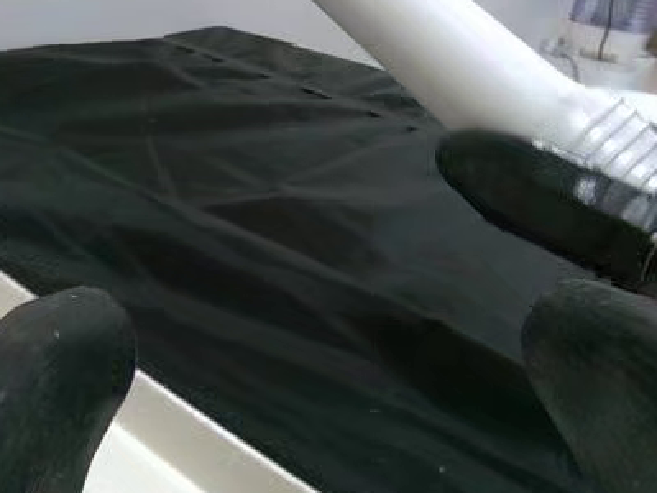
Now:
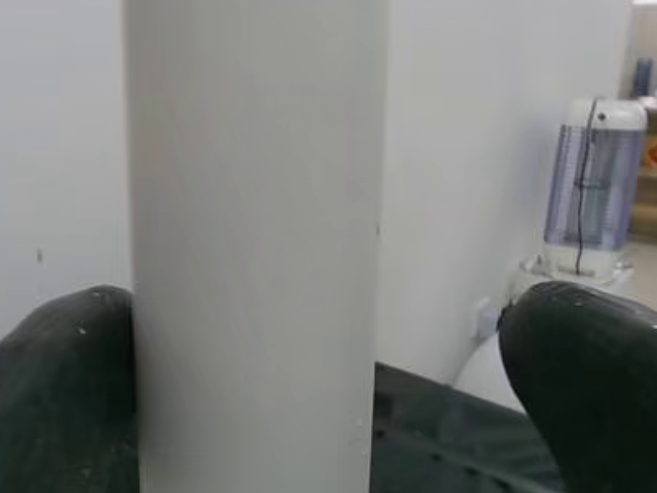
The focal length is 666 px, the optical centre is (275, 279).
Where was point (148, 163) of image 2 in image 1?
moved
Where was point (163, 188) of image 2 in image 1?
moved
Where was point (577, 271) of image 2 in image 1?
[599, 56]
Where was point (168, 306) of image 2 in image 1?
moved
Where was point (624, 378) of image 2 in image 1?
on the gripper
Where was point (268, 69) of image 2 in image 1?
out of view
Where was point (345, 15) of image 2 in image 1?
out of view
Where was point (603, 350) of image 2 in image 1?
on the gripper
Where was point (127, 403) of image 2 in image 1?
on the gripper
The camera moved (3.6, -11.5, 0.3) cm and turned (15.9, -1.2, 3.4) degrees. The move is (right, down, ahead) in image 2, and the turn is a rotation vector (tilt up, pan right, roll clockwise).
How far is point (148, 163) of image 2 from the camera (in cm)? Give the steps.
Same point in image 1: it moved, so can't triangulate
Depth by eye ≈ 8.4 cm
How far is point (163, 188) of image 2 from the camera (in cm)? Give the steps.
Same point in image 1: it moved, so can't triangulate
Depth by eye ≈ 8.3 cm
